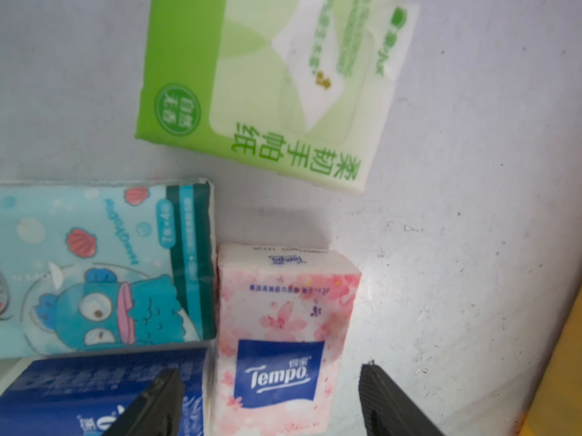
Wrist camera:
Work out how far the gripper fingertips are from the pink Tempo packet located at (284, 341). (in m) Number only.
0.015
